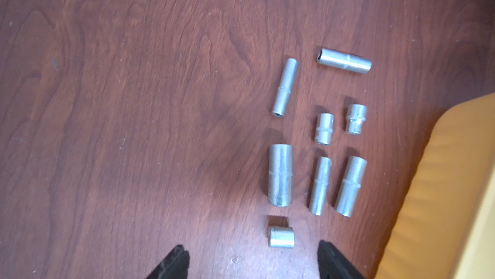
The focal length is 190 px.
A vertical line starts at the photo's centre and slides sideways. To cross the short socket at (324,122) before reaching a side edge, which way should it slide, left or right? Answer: right
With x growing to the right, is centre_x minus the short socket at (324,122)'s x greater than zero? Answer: no
